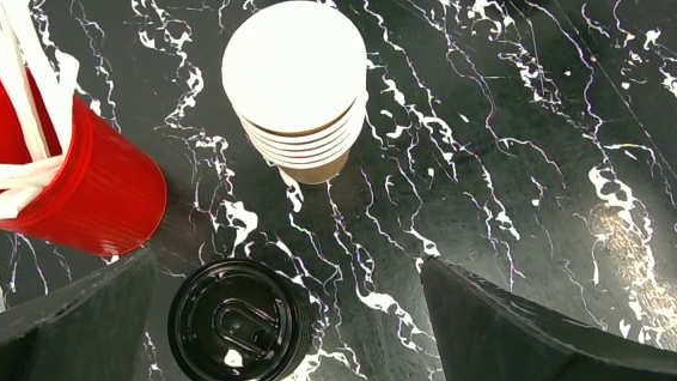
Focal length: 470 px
Relative to my gripper, is the red cup at (92, 183) on the left or the right? Use a full sentence.
Relative to the gripper, the red cup at (92, 183) is on the left.
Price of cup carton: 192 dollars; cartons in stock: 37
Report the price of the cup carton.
192 dollars
Does the TCP fall short of the round black lid at (241, 325) after 10 centimetres along its heading?
no
Does reaching the round black lid at (241, 325) mean moving the hand left or right? Use a full sentence.
Horizontally, the round black lid at (241, 325) is offset from the gripper to the left.
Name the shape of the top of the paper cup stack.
Round
Give the depth of the red cup at (92, 183) relative to the camera. Use a full sentence.
Along the camera's viewing axis, the red cup at (92, 183) is 31.5 centimetres out.
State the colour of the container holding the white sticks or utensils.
Red
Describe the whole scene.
A dark, marble-patterned surface with white veins holds a red container of white utensil-like items, a stack of paper cups and a round black lidded item. Two dark gripper fingers reach in from the bottom of the view. The right side of the surface is mostly clear, with a patch of glare.
